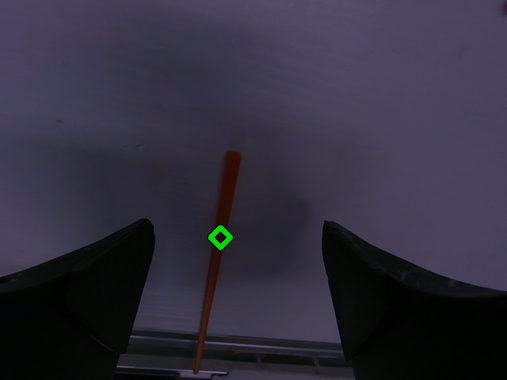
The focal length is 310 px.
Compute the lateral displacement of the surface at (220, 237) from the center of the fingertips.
0.9 cm to the left or so.

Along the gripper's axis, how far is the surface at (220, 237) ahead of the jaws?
Approximately 0.8 cm.

